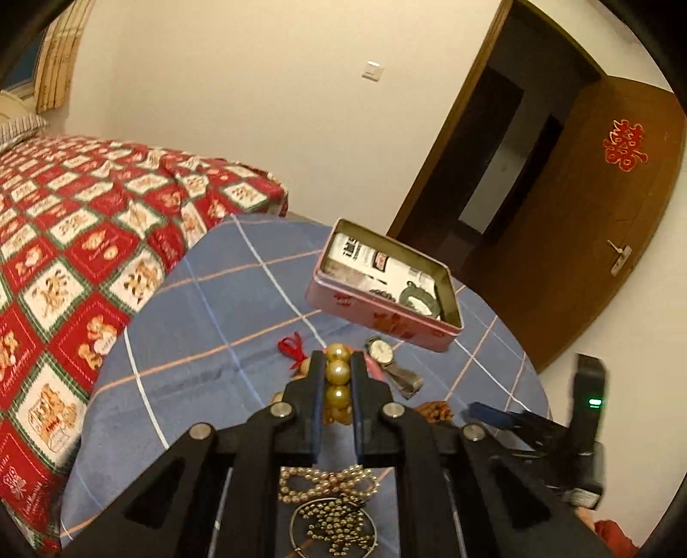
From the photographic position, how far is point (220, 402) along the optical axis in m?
0.184

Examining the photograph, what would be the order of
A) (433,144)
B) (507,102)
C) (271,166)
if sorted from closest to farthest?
(433,144)
(271,166)
(507,102)

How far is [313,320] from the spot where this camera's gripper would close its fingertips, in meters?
0.163

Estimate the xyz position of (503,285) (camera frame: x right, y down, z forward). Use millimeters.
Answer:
(1072, -48, 1435)

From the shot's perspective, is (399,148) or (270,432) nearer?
(270,432)

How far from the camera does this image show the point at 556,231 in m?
1.058

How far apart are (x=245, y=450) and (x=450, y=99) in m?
1.496

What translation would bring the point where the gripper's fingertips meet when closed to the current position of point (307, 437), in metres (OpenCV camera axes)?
(-0.008, 0.006, -0.064)

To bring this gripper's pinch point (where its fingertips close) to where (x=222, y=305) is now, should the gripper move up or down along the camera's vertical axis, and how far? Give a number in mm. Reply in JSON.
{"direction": "up", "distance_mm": 21}

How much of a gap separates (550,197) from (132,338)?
1890 millimetres

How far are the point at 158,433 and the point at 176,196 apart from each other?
0.366 m

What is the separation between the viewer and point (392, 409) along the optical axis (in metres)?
0.075

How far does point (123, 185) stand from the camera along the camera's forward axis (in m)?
0.331

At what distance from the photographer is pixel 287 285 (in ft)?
1.027

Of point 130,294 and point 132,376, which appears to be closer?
point 132,376

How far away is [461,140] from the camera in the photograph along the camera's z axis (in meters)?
2.328

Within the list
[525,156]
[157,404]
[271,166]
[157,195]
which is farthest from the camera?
[525,156]

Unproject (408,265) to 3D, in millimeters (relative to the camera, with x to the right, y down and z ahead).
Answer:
(119, -44, 423)

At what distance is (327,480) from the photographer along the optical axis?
16.3 centimetres

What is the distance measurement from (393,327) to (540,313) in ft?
4.084

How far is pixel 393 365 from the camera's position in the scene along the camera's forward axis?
10.86 inches

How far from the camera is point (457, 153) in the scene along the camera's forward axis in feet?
7.958

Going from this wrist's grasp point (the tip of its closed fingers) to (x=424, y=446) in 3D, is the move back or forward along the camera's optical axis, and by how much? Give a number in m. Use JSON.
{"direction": "back", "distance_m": 0.073}

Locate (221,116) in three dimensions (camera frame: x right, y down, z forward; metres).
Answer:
(-0.647, -0.998, 1.137)

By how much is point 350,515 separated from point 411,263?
1.201 feet

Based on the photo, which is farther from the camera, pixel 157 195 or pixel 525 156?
pixel 525 156

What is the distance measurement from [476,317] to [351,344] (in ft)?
0.854
